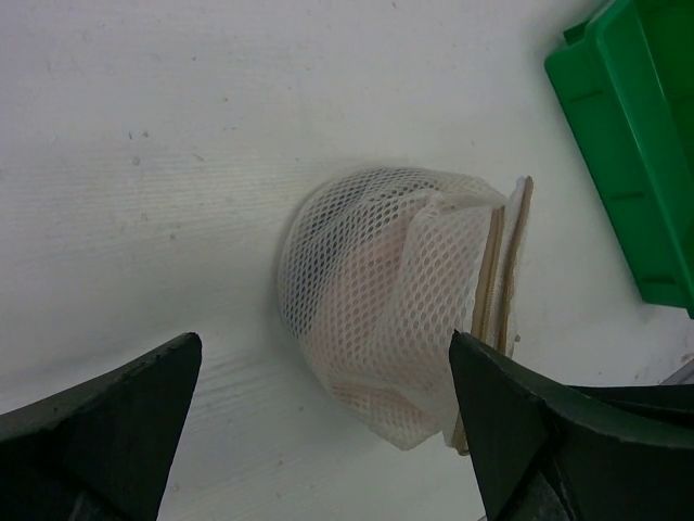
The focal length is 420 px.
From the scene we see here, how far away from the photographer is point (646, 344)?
0.550m

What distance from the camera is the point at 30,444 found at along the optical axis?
0.065 metres

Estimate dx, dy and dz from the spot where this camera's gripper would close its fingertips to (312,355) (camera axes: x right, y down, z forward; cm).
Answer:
(-1.5, 2.6, 8.7)

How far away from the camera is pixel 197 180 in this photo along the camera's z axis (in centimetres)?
24.9

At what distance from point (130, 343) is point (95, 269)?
0.143 ft

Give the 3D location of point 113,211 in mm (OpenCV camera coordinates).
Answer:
(-130, -28, 226)

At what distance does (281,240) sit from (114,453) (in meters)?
0.196

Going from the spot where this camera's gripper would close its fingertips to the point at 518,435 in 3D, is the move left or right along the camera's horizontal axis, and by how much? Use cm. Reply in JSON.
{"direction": "right", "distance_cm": 4.4}

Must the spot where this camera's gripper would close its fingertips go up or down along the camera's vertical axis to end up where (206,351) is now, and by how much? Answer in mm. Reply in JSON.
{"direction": "down", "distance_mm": 28}

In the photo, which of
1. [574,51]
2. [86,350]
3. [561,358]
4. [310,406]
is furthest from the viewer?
[561,358]

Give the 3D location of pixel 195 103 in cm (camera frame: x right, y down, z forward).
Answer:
(-9.4, -9.5, 24.9)

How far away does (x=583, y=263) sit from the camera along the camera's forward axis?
0.469 m

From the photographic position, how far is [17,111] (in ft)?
0.671

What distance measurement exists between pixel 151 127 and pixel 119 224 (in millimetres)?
57

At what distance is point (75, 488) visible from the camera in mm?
76

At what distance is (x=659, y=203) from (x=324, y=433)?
0.409 meters

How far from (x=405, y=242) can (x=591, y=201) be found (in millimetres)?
363

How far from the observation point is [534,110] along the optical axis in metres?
0.420

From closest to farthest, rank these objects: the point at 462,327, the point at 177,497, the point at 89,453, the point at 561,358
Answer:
1. the point at 89,453
2. the point at 462,327
3. the point at 177,497
4. the point at 561,358

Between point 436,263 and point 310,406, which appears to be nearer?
point 436,263

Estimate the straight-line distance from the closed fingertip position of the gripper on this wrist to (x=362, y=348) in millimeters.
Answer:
69

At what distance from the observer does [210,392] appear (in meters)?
0.253

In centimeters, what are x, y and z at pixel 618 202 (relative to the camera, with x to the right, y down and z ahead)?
(29.8, -6.9, 47.1)

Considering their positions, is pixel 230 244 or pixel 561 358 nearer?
pixel 230 244

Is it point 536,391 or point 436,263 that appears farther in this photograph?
point 436,263

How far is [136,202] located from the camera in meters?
0.232

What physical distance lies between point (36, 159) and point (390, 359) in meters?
0.202
